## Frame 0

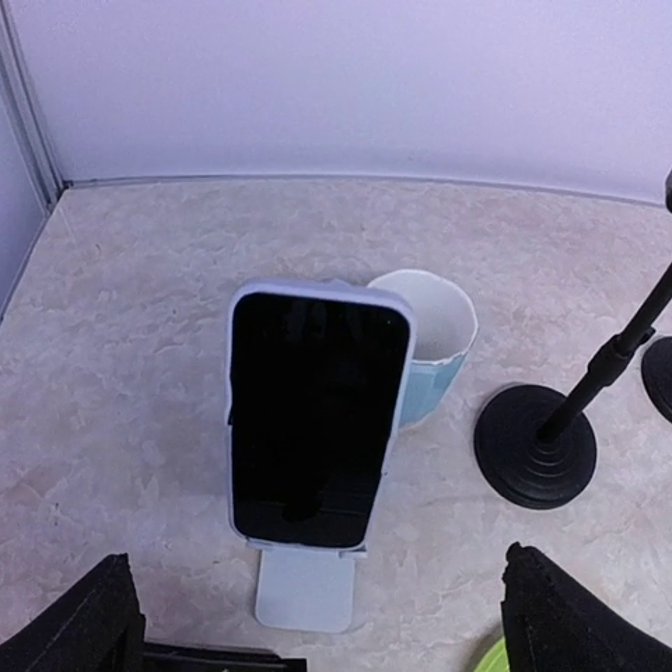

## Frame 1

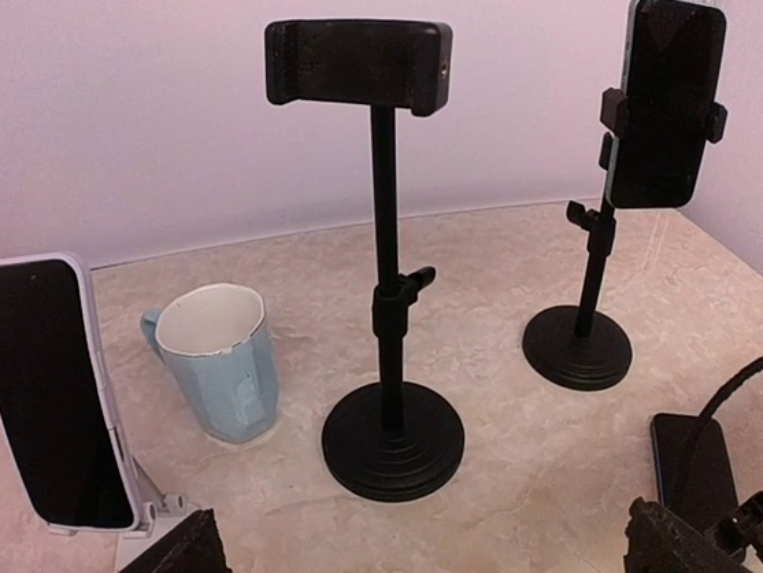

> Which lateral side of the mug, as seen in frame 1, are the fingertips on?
right
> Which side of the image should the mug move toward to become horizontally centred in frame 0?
left
